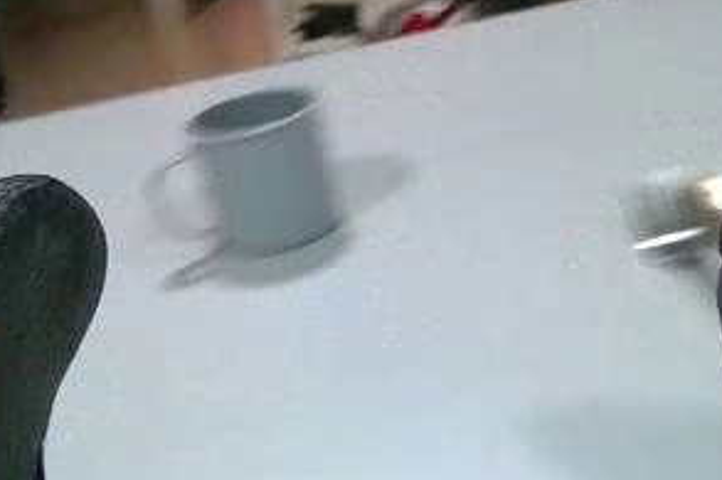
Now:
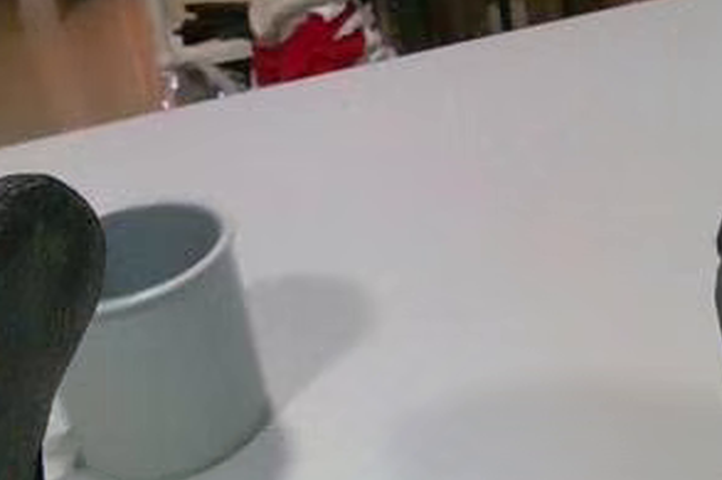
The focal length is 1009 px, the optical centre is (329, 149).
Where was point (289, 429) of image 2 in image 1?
[353, 234]
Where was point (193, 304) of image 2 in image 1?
[291, 144]
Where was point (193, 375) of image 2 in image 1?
[290, 192]
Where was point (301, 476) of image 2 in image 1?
[359, 257]
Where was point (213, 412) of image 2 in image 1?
[303, 219]
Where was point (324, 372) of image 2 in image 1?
[381, 208]
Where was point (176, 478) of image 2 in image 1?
[277, 261]
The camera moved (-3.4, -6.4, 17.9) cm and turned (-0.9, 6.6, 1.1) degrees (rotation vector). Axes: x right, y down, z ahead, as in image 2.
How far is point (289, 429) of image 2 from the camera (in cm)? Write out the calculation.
Same point in image 1: (353, 234)
Lens distortion: small
Without the rotation = (353, 234) rotated by (0.9, -6.6, -1.1) degrees = (238, 219)
Shift in y = 219 − 429 = -210 px
Pixels from centre = 219 − 149 = 70 px
Depth = (focal length × move down − pixels from centre × move ahead) / shift = (1009 × (-6.4) − 70 × 17.9) / (-210) = (-6457.6 − 1253) / (-210) = -7710.6 / (-210) = 36.7 cm
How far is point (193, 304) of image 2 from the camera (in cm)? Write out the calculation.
Same point in image 1: (291, 144)
Lens distortion: small
Without the rotation = (291, 144) rotated by (0.9, -6.6, -1.1) degrees = (173, 130)
Shift in y = 130 − 304 = -174 px
Pixels from centre = 130 − 149 = -19 px
Depth = (focal length × move down − pixels from centre × move ahead) / shift = (1009 × (-6.4) − (-19) × 17.9) / (-174) = (-6457.6 − (-340.1)) / (-174) = -6117.5 / (-174) = 35.2 cm
